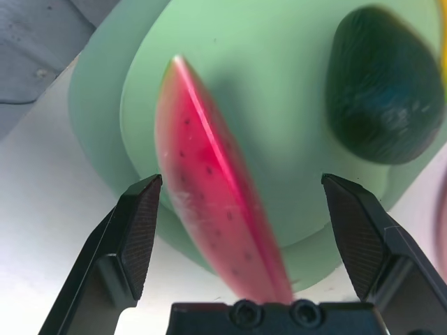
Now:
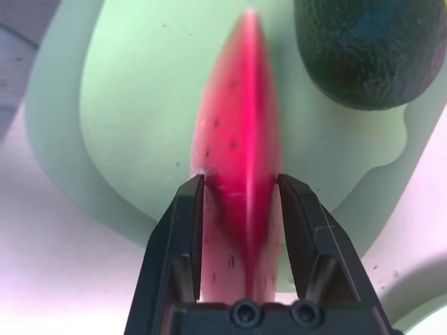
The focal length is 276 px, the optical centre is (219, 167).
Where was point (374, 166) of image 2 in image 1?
hidden
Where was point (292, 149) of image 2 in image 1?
[291, 170]
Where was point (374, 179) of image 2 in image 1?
hidden
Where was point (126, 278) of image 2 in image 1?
hidden
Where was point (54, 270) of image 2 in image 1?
[53, 221]
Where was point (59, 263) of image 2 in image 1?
[60, 216]
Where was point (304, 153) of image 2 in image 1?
[299, 176]
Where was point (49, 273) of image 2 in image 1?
[48, 223]
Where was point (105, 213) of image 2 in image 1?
[114, 182]
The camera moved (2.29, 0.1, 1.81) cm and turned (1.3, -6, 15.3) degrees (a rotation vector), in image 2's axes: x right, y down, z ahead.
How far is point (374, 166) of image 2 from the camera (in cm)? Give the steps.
Match in image 1: hidden, so can't triangulate
Depth by eye ≈ 15.3 cm
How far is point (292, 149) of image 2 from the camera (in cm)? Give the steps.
Match in image 1: (291, 170)
Lens distortion: small
With the camera's turn undone = (291, 170) rotated by (-1.3, 6, -15.3) degrees = (321, 153)
Disparity in x = 321 - 292 = 29 px
Pixels from centre = 321 - 219 = 102 px
Depth = (focal length * move right - pixels from centre * move ahead) / disparity = (276 * 2.29 - 102 * 1.81) / 29 = (632.04 - 184.62) / 29 = 447.42 / 29 = 15.4 cm
